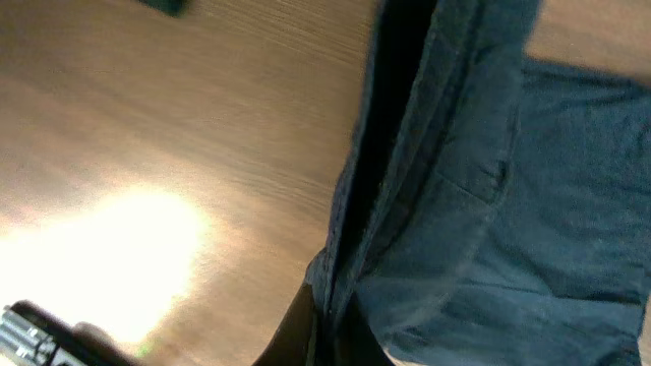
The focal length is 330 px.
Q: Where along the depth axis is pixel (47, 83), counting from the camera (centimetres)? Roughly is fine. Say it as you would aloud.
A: forty-seven centimetres
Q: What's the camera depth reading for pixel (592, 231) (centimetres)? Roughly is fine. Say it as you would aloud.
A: thirty-one centimetres
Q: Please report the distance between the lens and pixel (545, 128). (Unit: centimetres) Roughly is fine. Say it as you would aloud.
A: thirty-two centimetres
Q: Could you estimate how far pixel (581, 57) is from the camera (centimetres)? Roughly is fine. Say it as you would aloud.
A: thirty-one centimetres
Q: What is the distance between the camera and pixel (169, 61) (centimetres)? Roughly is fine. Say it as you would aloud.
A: forty-two centimetres
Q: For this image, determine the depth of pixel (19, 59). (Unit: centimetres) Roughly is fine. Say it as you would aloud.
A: forty-eight centimetres
